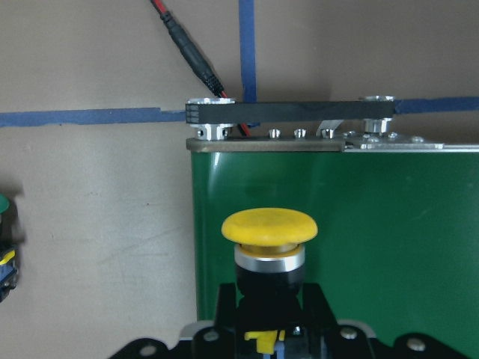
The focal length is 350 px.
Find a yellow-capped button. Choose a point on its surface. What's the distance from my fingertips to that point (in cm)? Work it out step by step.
Where the fingertips would meet: at (268, 305), depth ≈ 16.0 cm
Yellow-capped button: at (263, 227), depth ≈ 14.0 cm
Forward = object depth - fingertip depth = 14.0 - 16.0 = -2.0 cm
Right of the fingertips ≈ -0.3 cm
Down from the fingertips ≈ -3.9 cm
Straight-line distance = √(forward² + right² + down²) = √((-2.0)² + (-0.3)² + (-3.9)²) = 4.4 cm
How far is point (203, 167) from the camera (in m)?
0.179
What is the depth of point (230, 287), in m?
0.153
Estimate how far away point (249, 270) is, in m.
0.140
